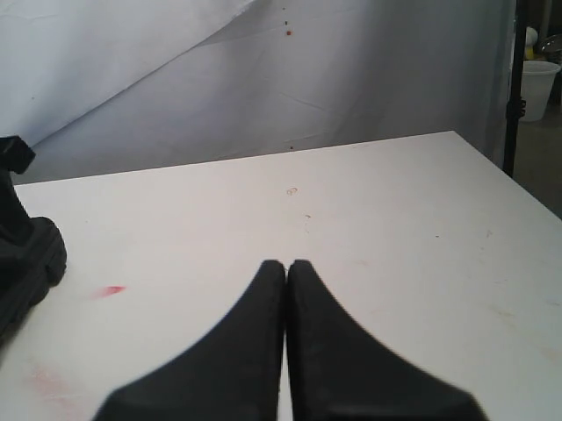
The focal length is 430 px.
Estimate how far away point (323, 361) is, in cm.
6.7
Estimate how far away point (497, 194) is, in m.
0.53
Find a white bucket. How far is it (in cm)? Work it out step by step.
Pixel: (539, 74)
Opposite edges: (537, 120), (542, 61)
Apparent size = √((542 − 537)² + (120 − 61)²) = 59 px
Physical size ≈ 34.3 cm
Depth = focal length × physical size ÷ apparent size = 430 × 34.3 ÷ 59 = 250.0 cm
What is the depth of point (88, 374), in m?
0.35
